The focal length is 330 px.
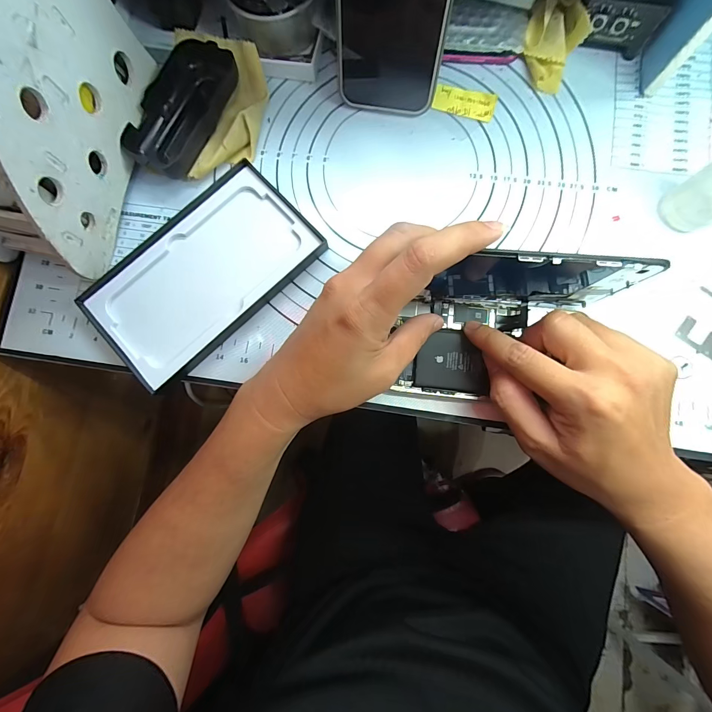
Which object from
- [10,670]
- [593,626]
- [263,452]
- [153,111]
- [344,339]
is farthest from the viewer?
[593,626]

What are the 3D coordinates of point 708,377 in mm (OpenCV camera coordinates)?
(254, 16, 240)

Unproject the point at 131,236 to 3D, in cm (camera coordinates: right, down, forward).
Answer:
(-18.4, -9.8, 27.3)

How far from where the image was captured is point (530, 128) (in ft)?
0.888

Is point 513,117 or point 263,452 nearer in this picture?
point 263,452

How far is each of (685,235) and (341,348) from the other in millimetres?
279

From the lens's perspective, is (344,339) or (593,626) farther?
(593,626)

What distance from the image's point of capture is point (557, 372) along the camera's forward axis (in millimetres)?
190

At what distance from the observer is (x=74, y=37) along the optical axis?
0.677 feet

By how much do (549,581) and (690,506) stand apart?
368mm

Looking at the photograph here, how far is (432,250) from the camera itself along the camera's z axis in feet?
0.518

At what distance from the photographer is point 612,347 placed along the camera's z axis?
190 mm

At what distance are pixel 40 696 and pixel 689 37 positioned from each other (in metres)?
0.589

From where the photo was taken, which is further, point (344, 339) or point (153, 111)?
point (153, 111)

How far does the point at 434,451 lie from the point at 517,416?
741mm

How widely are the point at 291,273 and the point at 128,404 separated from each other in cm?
31.4

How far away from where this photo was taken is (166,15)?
28.2 cm

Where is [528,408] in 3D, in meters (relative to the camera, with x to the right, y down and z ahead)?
(0.106, 0.032, 0.204)

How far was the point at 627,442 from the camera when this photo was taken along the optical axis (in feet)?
0.586

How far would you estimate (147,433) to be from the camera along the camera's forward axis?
0.462m

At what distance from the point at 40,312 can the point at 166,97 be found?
19.8 centimetres

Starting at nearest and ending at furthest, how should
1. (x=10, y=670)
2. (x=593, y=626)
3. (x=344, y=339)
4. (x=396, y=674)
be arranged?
(x=344, y=339) < (x=396, y=674) < (x=10, y=670) < (x=593, y=626)

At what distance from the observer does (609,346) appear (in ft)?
0.623
